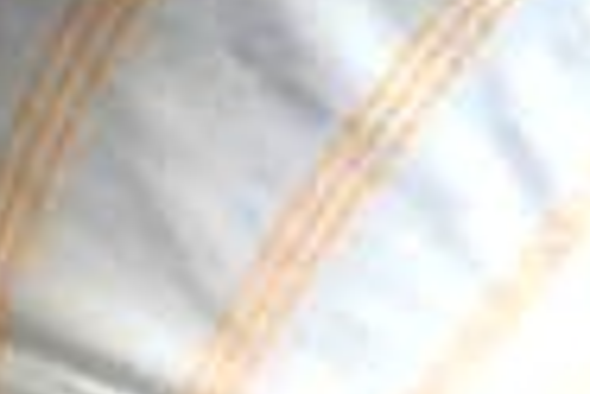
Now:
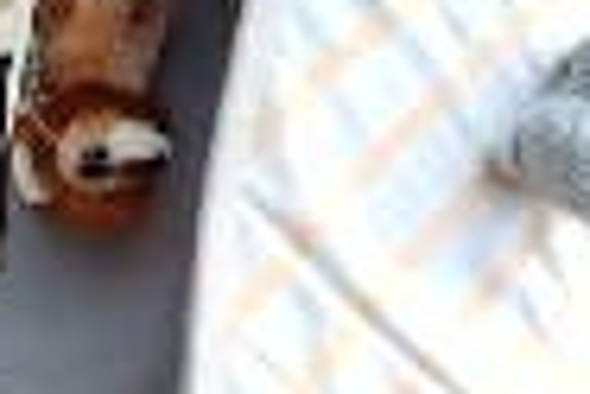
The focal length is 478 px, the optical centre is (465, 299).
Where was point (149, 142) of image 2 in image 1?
out of view
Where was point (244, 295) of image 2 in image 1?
out of view
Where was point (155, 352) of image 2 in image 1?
out of view
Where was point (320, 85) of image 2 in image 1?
out of view
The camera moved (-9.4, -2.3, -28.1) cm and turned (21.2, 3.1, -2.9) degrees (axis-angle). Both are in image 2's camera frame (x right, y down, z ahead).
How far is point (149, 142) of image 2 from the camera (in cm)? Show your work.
In image 1: out of view, so can't triangulate
Depth by eye ≈ 19.7 cm
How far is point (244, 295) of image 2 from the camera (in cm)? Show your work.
In image 1: out of view, so can't triangulate
Depth by eye ≈ 28.8 cm
